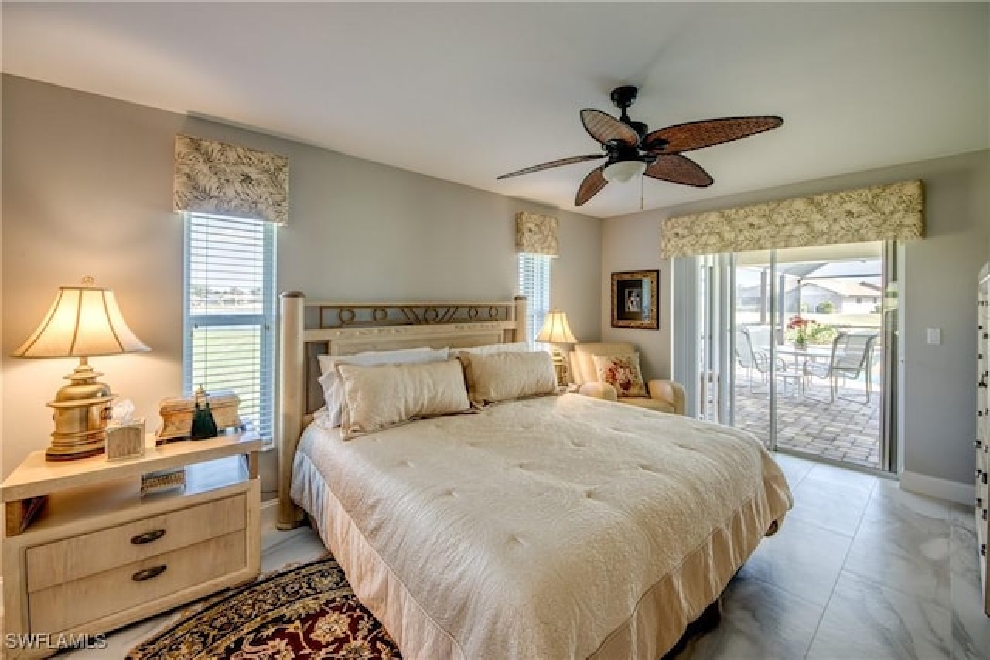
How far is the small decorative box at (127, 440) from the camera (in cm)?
179.4
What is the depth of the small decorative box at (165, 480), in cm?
196.3
